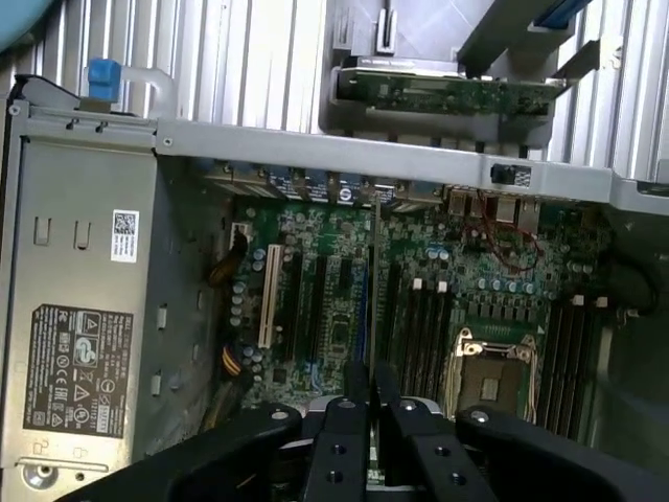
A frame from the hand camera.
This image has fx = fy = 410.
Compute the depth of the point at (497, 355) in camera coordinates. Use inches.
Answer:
14.0 inches
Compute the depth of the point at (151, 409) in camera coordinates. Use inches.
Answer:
9.0 inches
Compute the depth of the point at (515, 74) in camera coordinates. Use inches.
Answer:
14.1 inches
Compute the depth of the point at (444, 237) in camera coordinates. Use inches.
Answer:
13.9 inches
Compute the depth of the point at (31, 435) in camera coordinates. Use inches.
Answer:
8.2 inches
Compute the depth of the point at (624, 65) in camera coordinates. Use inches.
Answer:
14.5 inches
